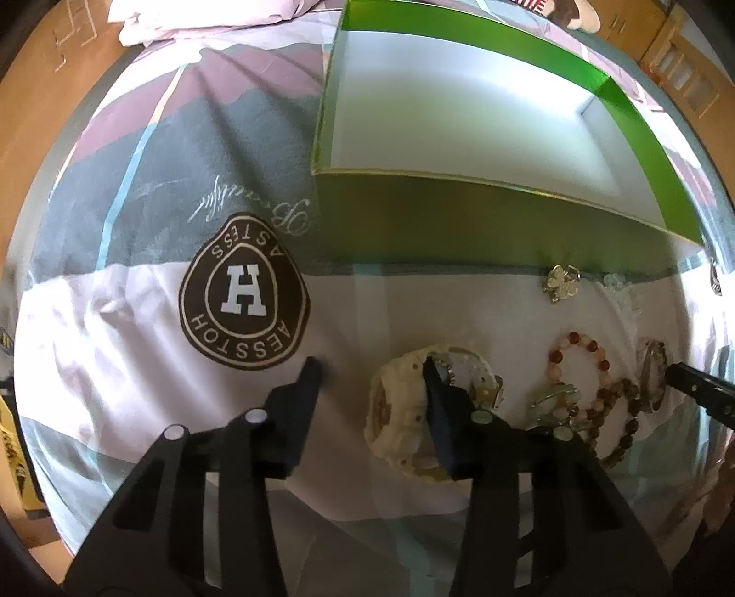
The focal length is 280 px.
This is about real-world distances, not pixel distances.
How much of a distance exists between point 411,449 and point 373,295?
0.249 feet

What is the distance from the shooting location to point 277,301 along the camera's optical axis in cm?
13.6

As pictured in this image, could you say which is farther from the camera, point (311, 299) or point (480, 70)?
point (480, 70)

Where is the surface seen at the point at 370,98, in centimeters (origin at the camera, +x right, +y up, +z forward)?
(0.2, 15.0, 18.2)

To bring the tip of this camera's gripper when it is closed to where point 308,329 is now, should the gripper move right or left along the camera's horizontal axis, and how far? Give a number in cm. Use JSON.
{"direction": "left", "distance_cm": 2.9}

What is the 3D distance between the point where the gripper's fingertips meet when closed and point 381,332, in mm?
18

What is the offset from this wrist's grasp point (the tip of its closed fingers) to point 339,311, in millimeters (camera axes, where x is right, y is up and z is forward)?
(-14, 25, 8)

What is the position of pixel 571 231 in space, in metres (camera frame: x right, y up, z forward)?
(0.092, 0.028, 0.101)

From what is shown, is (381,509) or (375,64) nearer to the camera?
(381,509)

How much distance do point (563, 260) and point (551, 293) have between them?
2.2 cm

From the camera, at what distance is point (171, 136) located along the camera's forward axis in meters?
0.17

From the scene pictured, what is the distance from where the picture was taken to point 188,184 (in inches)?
6.10

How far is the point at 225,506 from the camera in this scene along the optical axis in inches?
1.68

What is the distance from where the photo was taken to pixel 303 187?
156mm

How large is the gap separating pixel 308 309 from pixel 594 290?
188mm

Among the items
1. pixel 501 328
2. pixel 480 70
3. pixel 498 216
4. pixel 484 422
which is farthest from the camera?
pixel 480 70

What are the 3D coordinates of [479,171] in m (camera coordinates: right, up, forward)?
(0.075, 0.080, 0.167)

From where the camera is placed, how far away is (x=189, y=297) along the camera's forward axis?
0.440ft

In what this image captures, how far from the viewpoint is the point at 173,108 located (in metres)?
0.18

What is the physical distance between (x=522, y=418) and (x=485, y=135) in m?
0.20

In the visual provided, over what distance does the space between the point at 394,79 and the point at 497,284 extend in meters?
0.19

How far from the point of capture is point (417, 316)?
0.461 feet

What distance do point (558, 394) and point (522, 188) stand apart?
124 millimetres

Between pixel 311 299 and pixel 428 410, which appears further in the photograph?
pixel 311 299

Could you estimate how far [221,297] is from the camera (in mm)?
137

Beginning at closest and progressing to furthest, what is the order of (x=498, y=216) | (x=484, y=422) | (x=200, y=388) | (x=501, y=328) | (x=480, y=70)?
1. (x=484, y=422)
2. (x=498, y=216)
3. (x=200, y=388)
4. (x=501, y=328)
5. (x=480, y=70)

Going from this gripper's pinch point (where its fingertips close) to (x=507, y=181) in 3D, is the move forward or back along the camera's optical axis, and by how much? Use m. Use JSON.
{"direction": "forward", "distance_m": 0.036}
